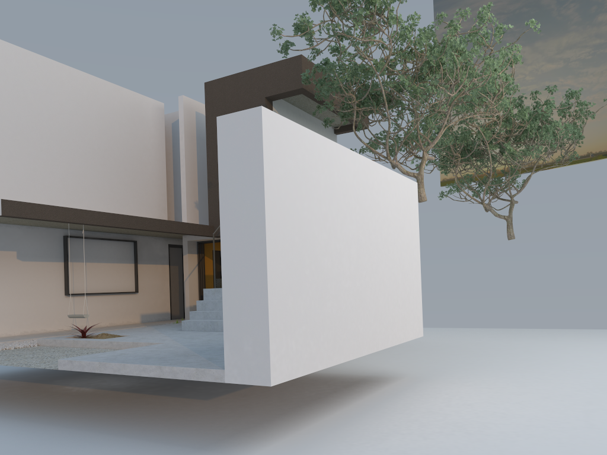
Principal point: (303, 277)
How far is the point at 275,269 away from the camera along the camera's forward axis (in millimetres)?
4497

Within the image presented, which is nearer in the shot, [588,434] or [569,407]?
[588,434]

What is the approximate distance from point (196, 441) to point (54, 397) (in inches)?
139

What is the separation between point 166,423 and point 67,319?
21.5ft

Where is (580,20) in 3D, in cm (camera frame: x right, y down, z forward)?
(979, -909, 1853)

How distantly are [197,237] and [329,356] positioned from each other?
28.4ft

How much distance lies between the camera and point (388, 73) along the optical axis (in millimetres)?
9367

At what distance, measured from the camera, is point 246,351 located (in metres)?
4.49

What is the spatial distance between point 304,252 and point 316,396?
2.72 metres

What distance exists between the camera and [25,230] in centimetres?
1052

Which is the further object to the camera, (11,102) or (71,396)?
(11,102)

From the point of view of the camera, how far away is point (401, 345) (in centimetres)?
1236

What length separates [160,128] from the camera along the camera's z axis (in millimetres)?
13874

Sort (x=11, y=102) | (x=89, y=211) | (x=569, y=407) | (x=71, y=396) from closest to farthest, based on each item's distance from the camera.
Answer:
(x=569, y=407) < (x=71, y=396) < (x=89, y=211) < (x=11, y=102)

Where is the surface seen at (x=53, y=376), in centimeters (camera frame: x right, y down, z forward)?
(-450, 179, 942)

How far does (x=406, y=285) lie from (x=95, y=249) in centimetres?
769

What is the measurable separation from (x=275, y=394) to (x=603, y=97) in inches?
674

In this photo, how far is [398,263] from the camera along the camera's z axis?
23.5 ft

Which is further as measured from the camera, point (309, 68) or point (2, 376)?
point (309, 68)

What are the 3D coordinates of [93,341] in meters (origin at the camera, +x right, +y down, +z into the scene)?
(-3.17, 0.98, 7.92)

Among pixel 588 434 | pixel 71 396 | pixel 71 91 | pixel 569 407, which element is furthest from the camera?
pixel 71 91

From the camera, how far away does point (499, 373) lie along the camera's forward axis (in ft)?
26.8

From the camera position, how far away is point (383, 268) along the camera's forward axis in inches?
263
